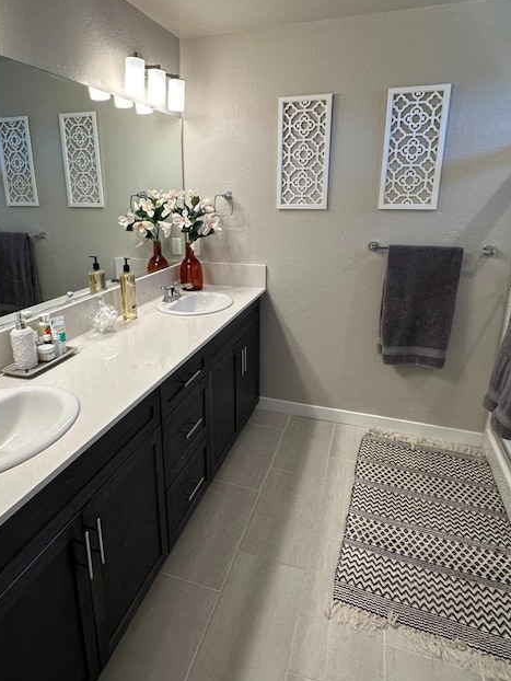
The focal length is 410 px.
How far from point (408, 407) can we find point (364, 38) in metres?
2.05

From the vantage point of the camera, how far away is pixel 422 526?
1999mm

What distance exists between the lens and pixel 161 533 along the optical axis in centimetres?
157

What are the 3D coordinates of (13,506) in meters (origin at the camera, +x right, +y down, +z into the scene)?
(-0.49, 0.33, 0.83)

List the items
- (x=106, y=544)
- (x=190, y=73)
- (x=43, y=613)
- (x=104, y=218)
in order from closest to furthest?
(x=43, y=613) < (x=106, y=544) < (x=104, y=218) < (x=190, y=73)

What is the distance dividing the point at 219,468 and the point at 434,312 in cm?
141

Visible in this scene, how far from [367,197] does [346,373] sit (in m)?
1.06

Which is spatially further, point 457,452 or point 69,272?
point 457,452

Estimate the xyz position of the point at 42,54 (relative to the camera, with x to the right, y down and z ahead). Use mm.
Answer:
(-789, -1060, 1394)

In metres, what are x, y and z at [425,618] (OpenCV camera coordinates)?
(0.60, 0.98, 1.61)

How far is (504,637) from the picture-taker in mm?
1551

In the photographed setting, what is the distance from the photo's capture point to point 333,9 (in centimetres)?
190

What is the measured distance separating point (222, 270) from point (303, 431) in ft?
3.70

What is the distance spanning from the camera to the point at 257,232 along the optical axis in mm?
2477

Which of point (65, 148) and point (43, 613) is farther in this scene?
point (65, 148)

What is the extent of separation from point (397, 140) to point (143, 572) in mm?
2233

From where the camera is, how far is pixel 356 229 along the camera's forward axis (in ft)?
7.61

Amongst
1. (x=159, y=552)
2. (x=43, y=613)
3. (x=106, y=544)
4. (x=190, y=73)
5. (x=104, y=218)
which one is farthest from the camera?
(x=190, y=73)

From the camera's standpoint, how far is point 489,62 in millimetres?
1918

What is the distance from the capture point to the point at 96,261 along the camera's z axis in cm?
191

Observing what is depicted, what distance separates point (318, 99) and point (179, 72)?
0.85m

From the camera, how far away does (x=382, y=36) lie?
1.99m

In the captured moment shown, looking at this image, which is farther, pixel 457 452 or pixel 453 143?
pixel 457 452
